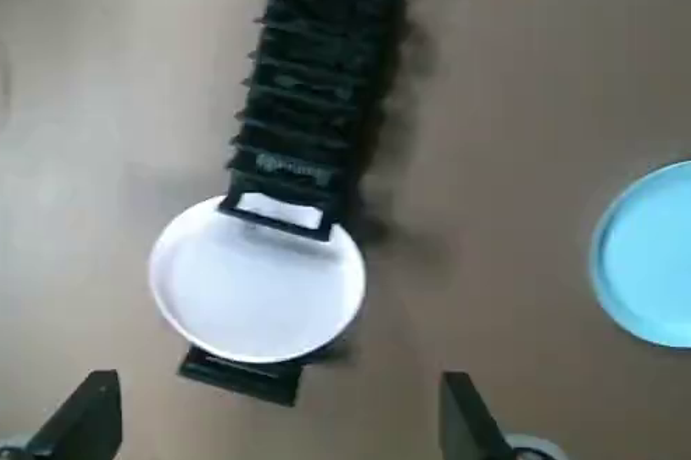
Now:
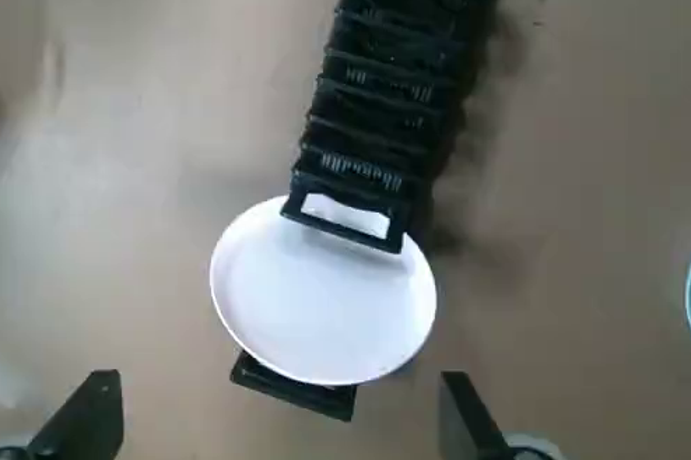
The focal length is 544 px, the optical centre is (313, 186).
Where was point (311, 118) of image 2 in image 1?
[243, 120]
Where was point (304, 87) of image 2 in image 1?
[234, 92]
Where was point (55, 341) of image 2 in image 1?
[10, 355]
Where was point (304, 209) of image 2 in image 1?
[240, 206]
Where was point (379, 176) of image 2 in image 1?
[309, 172]
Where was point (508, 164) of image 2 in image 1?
[427, 156]
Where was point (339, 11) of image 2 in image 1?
[263, 22]
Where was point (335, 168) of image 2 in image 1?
[268, 166]
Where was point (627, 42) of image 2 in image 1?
[521, 41]
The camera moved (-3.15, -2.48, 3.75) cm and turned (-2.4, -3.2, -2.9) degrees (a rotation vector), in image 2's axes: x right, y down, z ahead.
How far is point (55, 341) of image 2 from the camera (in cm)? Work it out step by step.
Match in image 1: (10, 355)
Lens distortion: small
Corrected for the turn = (10, 355) rotated by (2.4, 3.2, 2.9) degrees = (45, 312)
Disparity in y = 312 - 341 = -29 px
Pixels from centre = 312 - 186 = 126 px
Depth = (focal length × move down - pixels from centre × move ahead) / disparity = (544 × (-2.48) - 126 × 3.75) / (-29) = (-1349.12 - 472.5) / (-29) = -1821.62 / (-29) = 62.8 cm
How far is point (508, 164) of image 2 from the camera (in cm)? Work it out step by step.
Match in image 1: (427, 156)
Lens distortion: small
Corrected for the turn = (427, 156) rotated by (2.4, 3.2, 2.9) degrees = (461, 139)
Disparity in x = 461 - 508 = -47 px
Pixels from centre = 461 - 313 = 148 px
Depth = (focal length × move right - pixels from centre × move ahead) / disparity = (544 × (-3.15) - 148 × 3.75) / (-47) = (-1713.6 - 555) / (-47) = -2268.6 / (-47) = 48.3 cm
